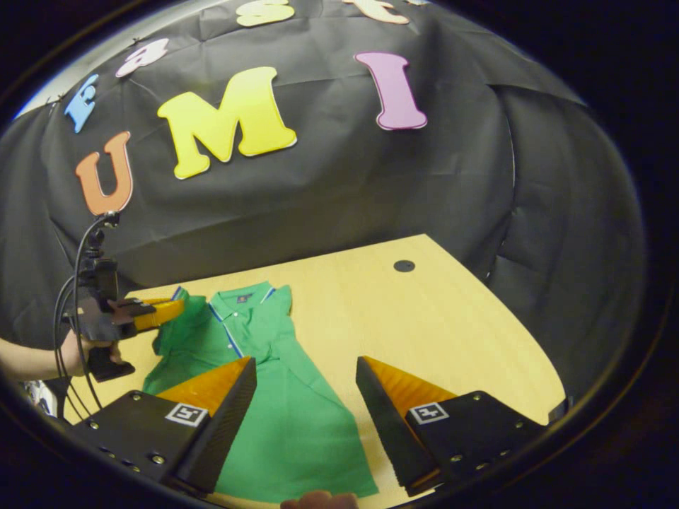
**Question:** closest to cam between the green polo shirt at (281, 418) and the surface at (218, 147)? Answer in JSON.
**Answer:** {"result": "green polo shirt at (281, 418)"}

**Question:** So how far away from us is the collar at (240, 295) in this picture in cm? Answer in JSON.
**Answer:** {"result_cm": 52.5}

**Question:** What depth does the camera see the tabletop at (451, 339) at in cm? Answer in JSON.
**Answer:** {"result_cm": 32.6}

